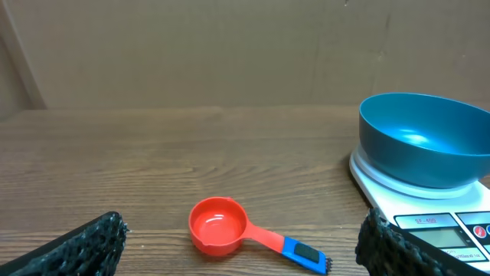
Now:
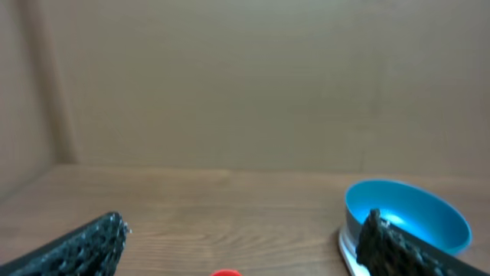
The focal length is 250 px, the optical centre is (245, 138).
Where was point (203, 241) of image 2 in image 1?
[190, 174]
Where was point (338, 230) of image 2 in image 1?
[348, 156]
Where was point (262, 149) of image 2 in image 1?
[256, 80]
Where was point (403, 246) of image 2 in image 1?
on the gripper
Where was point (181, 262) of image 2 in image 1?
[165, 196]
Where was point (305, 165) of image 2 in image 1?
[305, 97]
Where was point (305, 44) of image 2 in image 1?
out of view
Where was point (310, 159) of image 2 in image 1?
[311, 90]
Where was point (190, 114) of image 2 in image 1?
[169, 40]
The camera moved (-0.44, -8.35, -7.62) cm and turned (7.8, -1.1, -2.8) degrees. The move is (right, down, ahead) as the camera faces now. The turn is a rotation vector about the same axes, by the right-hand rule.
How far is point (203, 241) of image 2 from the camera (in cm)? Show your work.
Match in image 1: (190, 174)
Lens distortion: small
With the camera's turn undone = (190, 174) rotated by (-7.8, 1.1, 2.8) degrees = (191, 207)
Disparity in y = 207 − 241 = -34 px
Pixels from centre = 207 − 138 = 69 px
Depth = (focal length × move down − pixels from centre × move ahead) ÷ disparity = (250 × (-8.35) − 69 × (-7.62)) ÷ (-34) = (-2087.5 − (-525.78)) ÷ (-34) = -1561.72 ÷ (-34) = 45.9 cm
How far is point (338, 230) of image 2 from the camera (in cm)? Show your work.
Match in image 1: (348, 156)
Lens distortion: small
With the camera's turn undone = (348, 156) rotated by (-7.8, 1.1, 2.8) degrees = (354, 196)
Disparity in y = 196 − 230 = -34 px
Pixels from centre = 196 − 138 = 58 px
Depth = (focal length × move down − pixels from centre × move ahead) ÷ disparity = (250 × (-8.35) − 58 × (-7.62)) ÷ (-34) = (-2087.5 − (-441.96)) ÷ (-34) = -1645.54 ÷ (-34) = 48.4 cm
